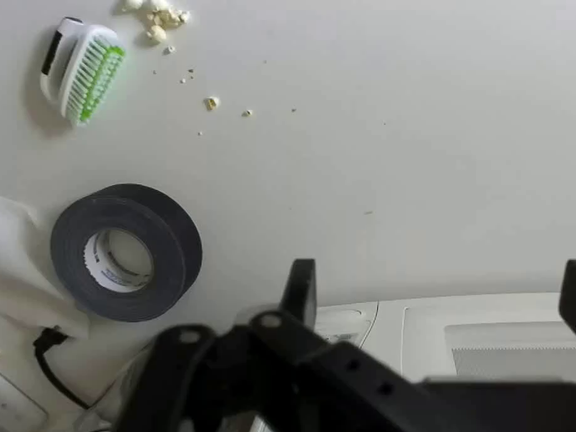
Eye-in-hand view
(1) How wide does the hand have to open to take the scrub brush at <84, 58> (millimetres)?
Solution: roughly 67 mm
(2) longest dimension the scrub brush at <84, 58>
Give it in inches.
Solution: roughly 3.8 in
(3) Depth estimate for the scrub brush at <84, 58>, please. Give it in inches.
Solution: roughly 17.6 in
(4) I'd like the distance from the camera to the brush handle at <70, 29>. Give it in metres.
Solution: roughly 0.466 m
